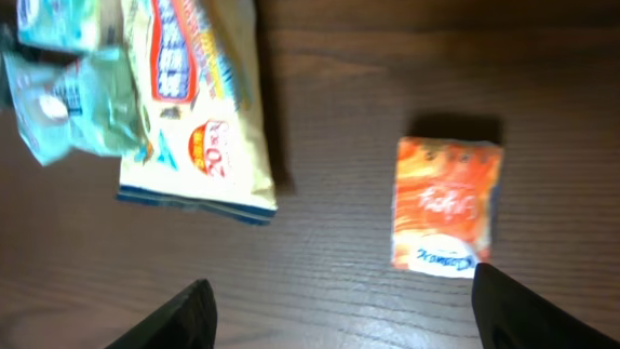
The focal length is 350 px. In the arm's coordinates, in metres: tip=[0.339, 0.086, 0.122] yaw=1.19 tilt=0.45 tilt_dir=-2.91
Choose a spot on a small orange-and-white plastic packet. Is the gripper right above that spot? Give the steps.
Small orange-and-white plastic packet: at (448, 170)
Where the gripper would land: (391, 217)
Error right in the picture ~ 0.032 m
Error up in the picture ~ 0.032 m
Picture right, in the arm's axes = (cos(yaw), sin(yaw)) = (cos(1.19), sin(1.19)) = (0.372, 0.928)
Picture up, in the arm's axes = (-sin(yaw), cos(yaw)) = (-0.928, 0.372)
Move = error right * picture right + error up * picture up = 0.032 * (0.372, 0.928) + 0.032 * (-0.928, 0.372) = (-0.018, 0.042) m
New position = tip + move = (0.339, 0.086) + (-0.018, 0.042) = (0.321, 0.128) m
Distance to move = sqrt((-0.018)**2 + 0.042**2) = 0.046 m
Lined up (within 0.02 m)? 0.046 >= 0.02, so no
